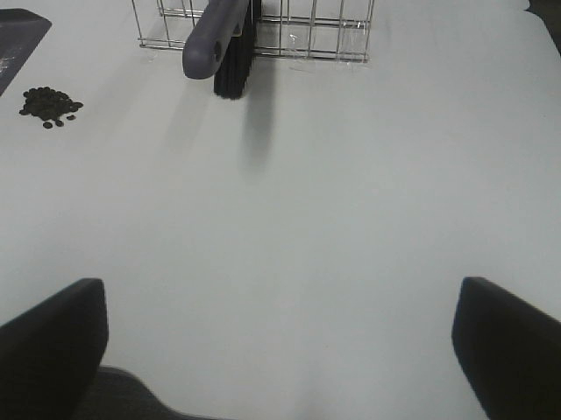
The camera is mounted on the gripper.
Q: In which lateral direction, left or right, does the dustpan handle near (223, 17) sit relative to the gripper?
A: Looks like left.
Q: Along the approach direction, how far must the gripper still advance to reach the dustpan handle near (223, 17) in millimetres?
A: 314 mm.
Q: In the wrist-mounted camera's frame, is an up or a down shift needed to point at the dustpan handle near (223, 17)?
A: The answer is up.
